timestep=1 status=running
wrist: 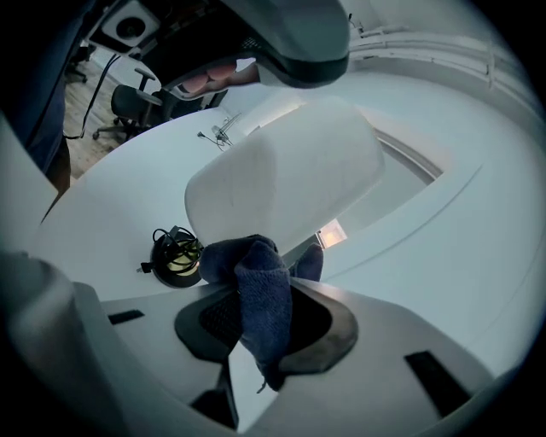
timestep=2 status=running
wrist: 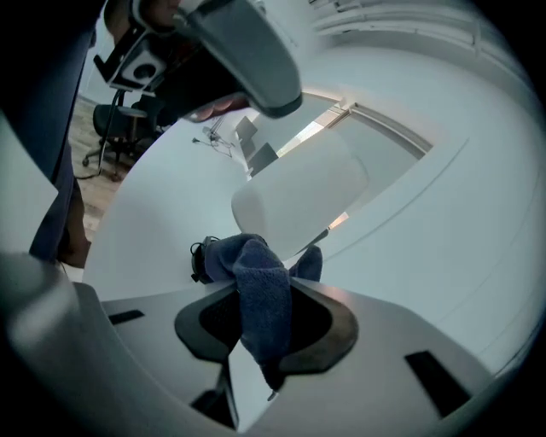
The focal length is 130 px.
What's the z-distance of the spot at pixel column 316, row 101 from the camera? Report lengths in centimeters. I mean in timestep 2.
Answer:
100.6 centimeters.
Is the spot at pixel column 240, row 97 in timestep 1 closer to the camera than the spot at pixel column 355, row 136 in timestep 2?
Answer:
No.
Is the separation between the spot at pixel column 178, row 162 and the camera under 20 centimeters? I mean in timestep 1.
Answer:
No.
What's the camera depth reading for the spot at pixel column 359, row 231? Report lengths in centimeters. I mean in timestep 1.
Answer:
40.2 centimeters.
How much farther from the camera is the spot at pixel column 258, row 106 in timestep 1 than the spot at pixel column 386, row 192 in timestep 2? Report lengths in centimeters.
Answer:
127.6 centimeters.
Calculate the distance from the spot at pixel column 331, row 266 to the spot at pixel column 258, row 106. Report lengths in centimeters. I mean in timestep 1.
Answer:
235.2 centimeters.
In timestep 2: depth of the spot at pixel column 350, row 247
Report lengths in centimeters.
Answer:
45.8 centimeters.
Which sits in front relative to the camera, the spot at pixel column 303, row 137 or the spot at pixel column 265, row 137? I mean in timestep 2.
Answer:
The spot at pixel column 303, row 137.
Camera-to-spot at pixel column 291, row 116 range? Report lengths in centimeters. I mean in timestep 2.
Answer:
117.3 centimeters.
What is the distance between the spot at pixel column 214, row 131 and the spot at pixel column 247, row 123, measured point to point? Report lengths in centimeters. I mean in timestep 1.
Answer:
138.2 centimeters.
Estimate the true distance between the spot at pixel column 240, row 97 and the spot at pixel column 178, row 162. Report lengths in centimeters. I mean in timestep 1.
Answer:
203.3 centimeters.
